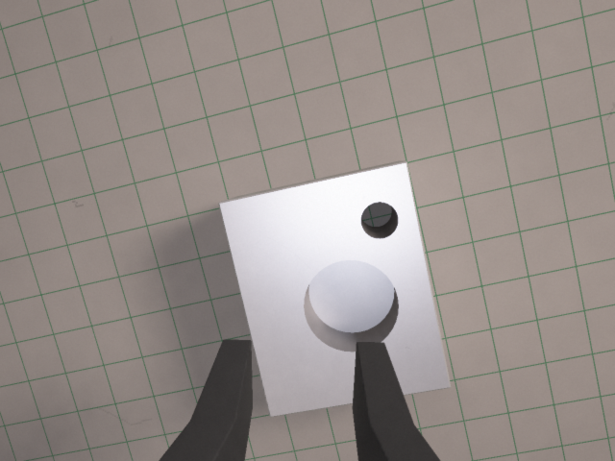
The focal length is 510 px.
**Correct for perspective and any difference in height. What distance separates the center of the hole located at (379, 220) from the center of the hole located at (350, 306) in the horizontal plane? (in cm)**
3.1 centimetres.

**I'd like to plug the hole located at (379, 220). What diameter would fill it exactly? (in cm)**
1.2 centimetres.

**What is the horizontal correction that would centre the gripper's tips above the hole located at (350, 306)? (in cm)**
1.3 centimetres.

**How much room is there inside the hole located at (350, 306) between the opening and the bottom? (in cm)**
1.9 centimetres.

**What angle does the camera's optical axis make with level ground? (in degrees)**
80°.

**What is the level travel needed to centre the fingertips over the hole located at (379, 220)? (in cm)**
4.1 centimetres.

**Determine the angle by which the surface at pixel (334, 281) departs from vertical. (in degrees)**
90°.

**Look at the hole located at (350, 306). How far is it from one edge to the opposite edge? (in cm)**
3.2 centimetres.

